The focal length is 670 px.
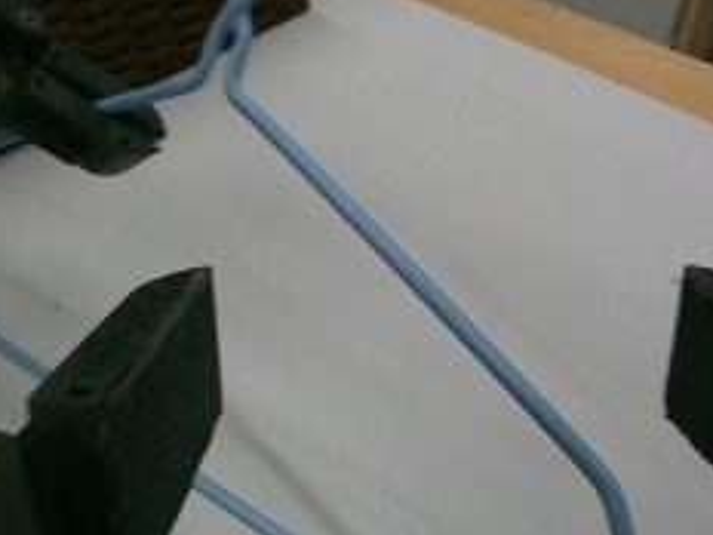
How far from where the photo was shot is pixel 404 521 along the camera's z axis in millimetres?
228

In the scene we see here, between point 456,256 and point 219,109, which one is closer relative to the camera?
point 456,256

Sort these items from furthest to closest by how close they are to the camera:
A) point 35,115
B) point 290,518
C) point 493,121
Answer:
point 493,121, point 290,518, point 35,115

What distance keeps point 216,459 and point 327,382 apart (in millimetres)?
51

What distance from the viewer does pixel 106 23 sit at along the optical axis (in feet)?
1.27

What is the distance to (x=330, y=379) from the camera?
269mm

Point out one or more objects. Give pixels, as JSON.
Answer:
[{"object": "hanger", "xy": [468, 333]}]

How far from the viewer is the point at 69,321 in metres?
0.30

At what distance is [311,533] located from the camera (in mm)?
228

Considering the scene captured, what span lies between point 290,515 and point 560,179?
0.21m

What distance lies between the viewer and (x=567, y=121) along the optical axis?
0.38 meters

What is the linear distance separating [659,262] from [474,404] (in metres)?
0.12

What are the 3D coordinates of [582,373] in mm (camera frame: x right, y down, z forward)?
(91, 42, 263)

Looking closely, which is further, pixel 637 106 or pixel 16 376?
pixel 637 106

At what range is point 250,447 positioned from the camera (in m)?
0.25

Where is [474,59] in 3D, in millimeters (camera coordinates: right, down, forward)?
(77, -134, 426)

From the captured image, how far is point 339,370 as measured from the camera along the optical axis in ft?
0.89

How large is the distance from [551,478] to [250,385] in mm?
121
